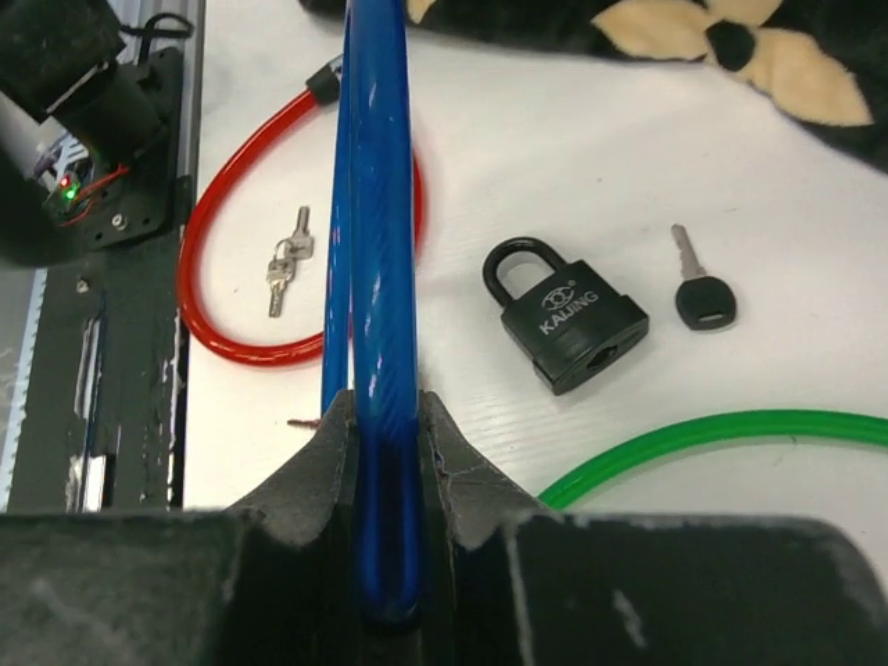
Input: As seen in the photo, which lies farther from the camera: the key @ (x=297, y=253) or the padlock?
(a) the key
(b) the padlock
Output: a
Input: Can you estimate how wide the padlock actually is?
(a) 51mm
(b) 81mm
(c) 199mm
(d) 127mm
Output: a
